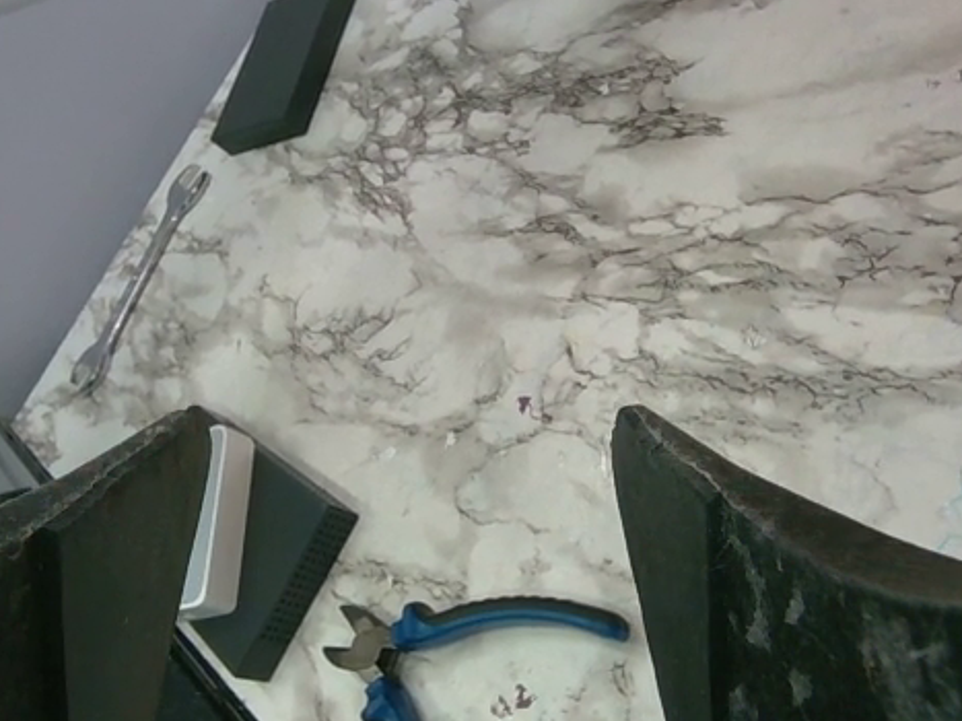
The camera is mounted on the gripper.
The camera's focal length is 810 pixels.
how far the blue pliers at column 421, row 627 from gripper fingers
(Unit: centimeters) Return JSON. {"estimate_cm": 24.3}
